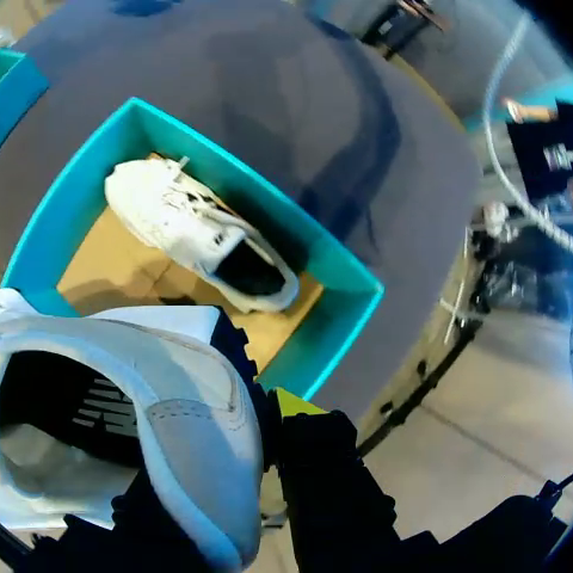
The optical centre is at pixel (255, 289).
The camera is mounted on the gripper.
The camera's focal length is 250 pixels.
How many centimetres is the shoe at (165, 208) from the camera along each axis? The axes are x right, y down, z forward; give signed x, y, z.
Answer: [-9.9, -9.4, 25.7]
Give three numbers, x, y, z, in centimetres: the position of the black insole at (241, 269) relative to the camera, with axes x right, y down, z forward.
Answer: [-1.6, -3.0, 32.1]
